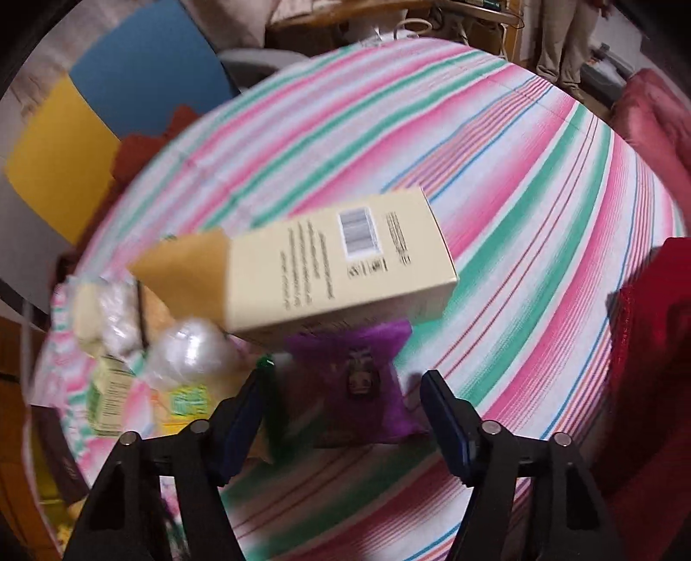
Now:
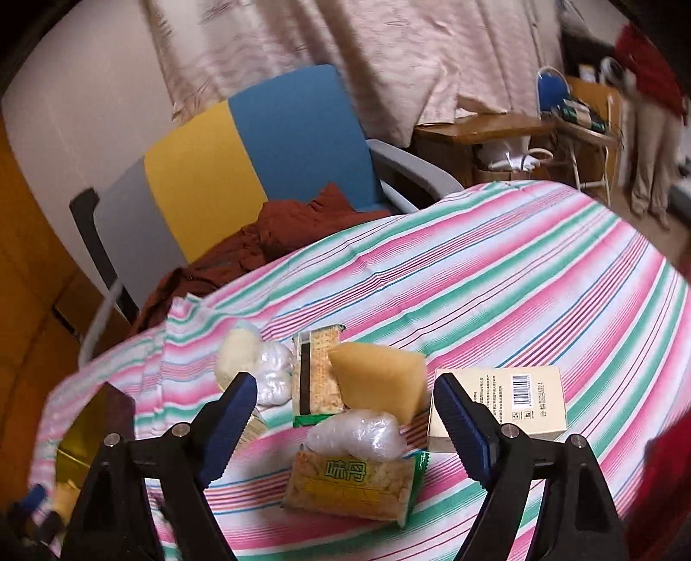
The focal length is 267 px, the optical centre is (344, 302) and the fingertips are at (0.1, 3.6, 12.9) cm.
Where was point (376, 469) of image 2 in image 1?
[215, 392]
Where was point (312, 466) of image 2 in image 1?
[163, 407]
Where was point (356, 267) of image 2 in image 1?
[186, 171]
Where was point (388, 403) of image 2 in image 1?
[204, 303]
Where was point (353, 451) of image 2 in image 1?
[177, 377]
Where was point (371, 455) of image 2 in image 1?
[198, 376]
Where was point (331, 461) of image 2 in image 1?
[172, 395]
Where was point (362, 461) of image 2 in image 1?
[199, 386]
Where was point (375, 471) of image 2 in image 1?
[215, 395]
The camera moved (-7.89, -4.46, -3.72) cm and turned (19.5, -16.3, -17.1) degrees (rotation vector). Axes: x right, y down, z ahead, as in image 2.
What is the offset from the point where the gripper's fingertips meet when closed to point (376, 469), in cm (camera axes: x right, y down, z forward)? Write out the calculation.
Same point in image 1: (215, 392)
Lens distortion: too large to triangulate
Depth ≈ 16.6 cm
Right of the camera ≈ 2.3 cm
Down from the camera ≈ 12.2 cm
From the fingertips = (right, down, depth) - fingertips = (2.3, 12.2, 16.6) - (0.1, 3.6, 12.9) = (2.2, 8.6, 3.7) cm
Between the fingers? no
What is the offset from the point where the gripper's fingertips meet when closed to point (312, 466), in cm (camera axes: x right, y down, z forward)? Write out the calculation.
Same point in image 1: (163, 407)
Lens distortion: too large to triangulate
Depth ≈ 18.0 cm
Right of the camera ≈ -2.6 cm
Down from the camera ≈ 12.9 cm
From the fingertips = (right, down, depth) - fingertips = (-2.6, 12.9, 18.0) - (0.1, 3.6, 12.9) = (-2.7, 9.3, 5.1) cm
Between the fingers? no
